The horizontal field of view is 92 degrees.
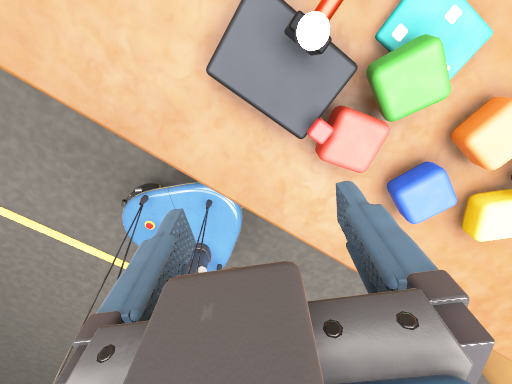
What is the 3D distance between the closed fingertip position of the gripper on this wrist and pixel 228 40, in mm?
277

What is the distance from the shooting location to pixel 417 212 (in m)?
0.444

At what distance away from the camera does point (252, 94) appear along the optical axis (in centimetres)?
35.8

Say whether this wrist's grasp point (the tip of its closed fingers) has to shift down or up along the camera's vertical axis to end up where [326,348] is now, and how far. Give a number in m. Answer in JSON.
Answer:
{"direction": "down", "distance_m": 0.022}

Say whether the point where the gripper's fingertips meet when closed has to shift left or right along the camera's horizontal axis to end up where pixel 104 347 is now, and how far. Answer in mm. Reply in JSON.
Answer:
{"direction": "left", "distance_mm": 45}

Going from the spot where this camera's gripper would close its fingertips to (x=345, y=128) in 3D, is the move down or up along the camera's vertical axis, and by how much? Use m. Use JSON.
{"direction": "up", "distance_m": 0.111}

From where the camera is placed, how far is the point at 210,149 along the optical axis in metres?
0.448

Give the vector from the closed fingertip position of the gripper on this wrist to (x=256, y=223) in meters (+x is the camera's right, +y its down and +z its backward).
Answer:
(0.000, 0.174, -1.307)

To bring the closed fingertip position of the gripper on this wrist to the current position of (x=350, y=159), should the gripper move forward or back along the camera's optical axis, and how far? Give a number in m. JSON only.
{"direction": "forward", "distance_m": 0.241}

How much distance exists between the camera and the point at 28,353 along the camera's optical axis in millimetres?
2087

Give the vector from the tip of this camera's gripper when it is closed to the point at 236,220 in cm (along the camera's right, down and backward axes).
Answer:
(-9.3, 11.7, -97.5)

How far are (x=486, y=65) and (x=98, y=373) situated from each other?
569mm

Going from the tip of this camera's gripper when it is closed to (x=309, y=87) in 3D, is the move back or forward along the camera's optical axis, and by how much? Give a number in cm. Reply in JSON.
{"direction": "forward", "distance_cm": 19.6}

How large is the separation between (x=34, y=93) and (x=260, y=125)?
1.295 metres

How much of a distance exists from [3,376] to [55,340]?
87.6 centimetres

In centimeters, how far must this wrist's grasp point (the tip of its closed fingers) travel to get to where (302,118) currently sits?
25.9

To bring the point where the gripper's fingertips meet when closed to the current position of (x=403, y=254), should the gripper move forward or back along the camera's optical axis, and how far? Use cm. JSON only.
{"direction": "back", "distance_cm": 6.9}

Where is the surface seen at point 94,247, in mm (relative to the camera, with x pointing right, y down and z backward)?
(-1021, 351, -1553)

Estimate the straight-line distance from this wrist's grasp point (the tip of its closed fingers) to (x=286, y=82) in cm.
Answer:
26.0

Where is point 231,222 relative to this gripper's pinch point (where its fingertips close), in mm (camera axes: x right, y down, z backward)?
(-117, 127, -979)
